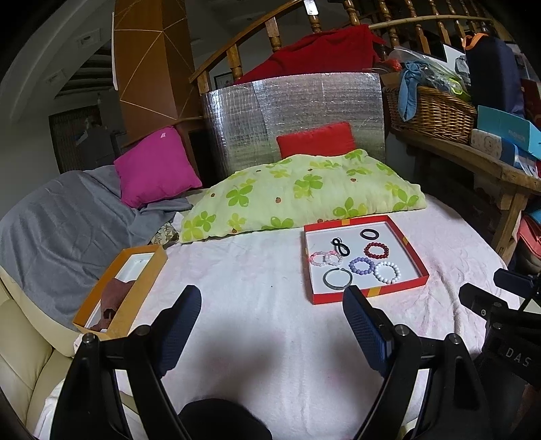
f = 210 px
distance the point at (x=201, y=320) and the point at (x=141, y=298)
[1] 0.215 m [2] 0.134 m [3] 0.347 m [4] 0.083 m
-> [1] 0.215 m
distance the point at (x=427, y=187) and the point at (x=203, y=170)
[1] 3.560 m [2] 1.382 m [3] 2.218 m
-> [2] 1.382 m
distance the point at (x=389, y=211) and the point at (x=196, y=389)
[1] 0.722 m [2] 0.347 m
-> [1] 0.722 m
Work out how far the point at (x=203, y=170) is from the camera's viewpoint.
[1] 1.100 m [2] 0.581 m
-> [1] 1.100 m
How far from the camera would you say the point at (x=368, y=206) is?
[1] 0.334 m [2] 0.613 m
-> [2] 0.613 m
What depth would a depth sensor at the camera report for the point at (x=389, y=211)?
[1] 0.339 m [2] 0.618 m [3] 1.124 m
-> [2] 0.618 m
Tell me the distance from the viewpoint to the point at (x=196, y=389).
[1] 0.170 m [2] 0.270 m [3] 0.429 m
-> [2] 0.270 m
